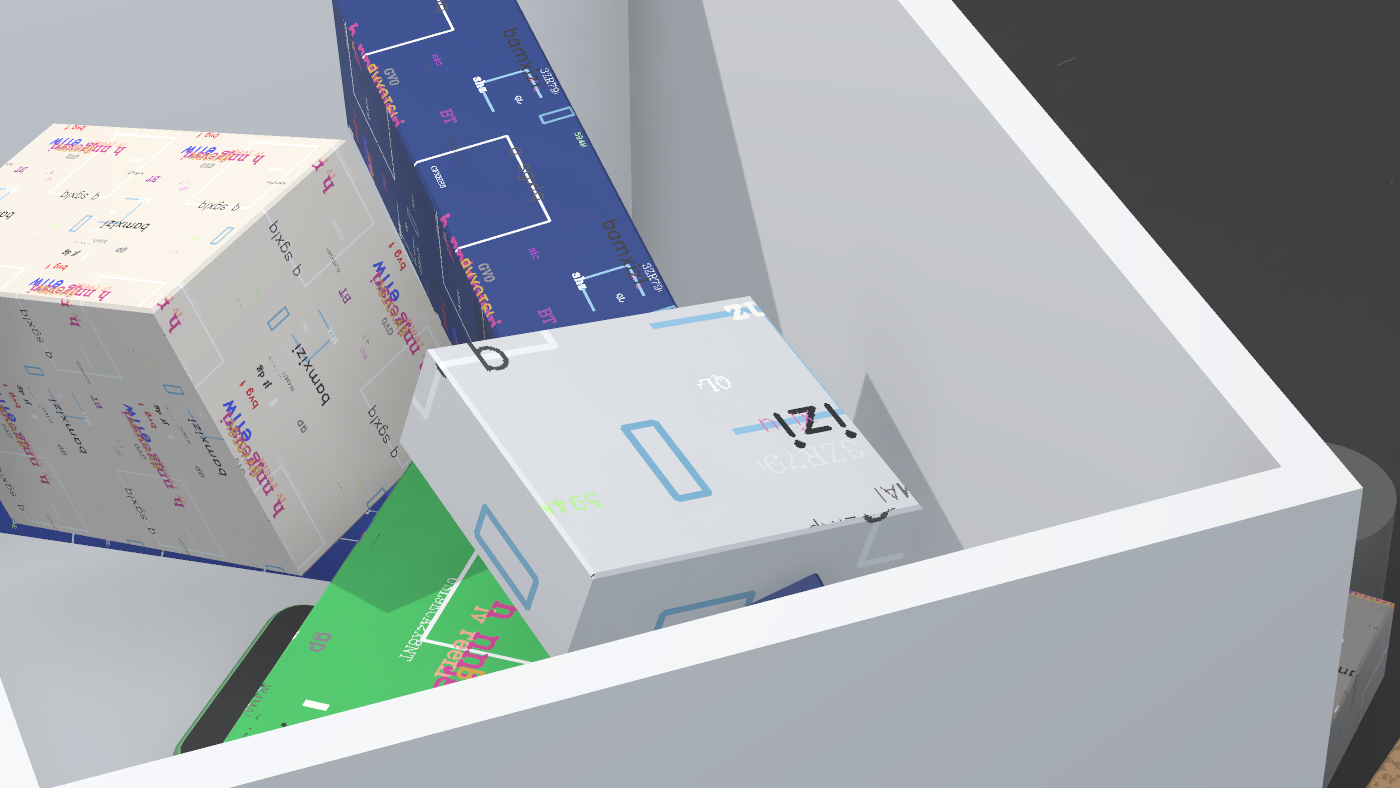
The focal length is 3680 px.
| spatial distance the box @ column 202, row 342 to the spot at pixel column 368, row 257 (millimeters) | 50 |
| Euclidean distance the spot at pixel column 272, row 22 to the spot at pixel column 205, row 639 (millimeters) | 166 |
| additional distance the spot at pixel column 19, row 379 beyond the spot at pixel column 921, row 664 (millimeters) | 169 |
| distance from camera to the box @ column 202, row 342 (millimeters) | 790 |
| the spot at pixel column 368, row 257 range from camera (millimeters) | 822 |
| the spot at pixel column 272, row 22 camera depth (millimeters) | 980 |
| camera depth of the spot at pixel column 205, row 639 (millimeters) | 981 |
